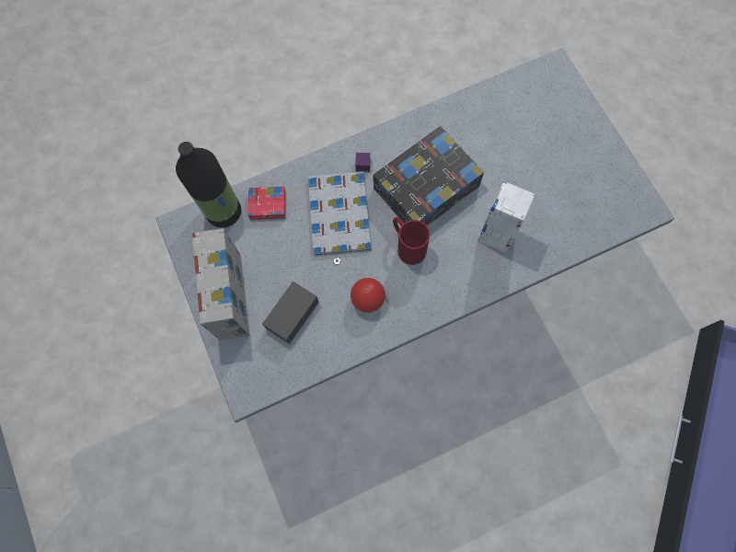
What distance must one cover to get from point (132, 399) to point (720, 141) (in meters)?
2.288

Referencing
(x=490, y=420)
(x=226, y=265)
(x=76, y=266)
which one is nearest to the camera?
(x=226, y=265)

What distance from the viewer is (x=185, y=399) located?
210.4 centimetres

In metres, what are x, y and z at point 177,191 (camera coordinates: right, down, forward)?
(-0.702, -0.309, 2.330)

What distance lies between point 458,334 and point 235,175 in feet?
3.276

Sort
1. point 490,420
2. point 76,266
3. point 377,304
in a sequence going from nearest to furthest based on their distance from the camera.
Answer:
point 377,304, point 490,420, point 76,266

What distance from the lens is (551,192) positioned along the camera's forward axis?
1.536 metres

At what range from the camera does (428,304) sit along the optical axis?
1460 mm

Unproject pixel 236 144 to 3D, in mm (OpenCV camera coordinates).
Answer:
(-493, -493, 2383)

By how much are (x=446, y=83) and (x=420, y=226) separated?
121.4 cm

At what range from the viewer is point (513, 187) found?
1324mm

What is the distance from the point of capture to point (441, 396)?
6.852 ft

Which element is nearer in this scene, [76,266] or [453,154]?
[453,154]

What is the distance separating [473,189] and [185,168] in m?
0.669

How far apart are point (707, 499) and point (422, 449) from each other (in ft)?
2.921

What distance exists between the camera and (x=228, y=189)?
4.631ft

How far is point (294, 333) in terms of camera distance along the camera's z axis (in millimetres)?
1427

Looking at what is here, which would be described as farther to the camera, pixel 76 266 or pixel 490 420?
pixel 76 266

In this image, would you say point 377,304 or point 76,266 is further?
point 76,266

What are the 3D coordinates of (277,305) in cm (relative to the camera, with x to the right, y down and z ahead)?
(-20.2, 6.7, 141.5)

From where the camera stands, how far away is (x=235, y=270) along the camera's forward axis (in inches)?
55.45

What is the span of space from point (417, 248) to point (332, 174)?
0.315 m

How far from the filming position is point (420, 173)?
1.473 meters
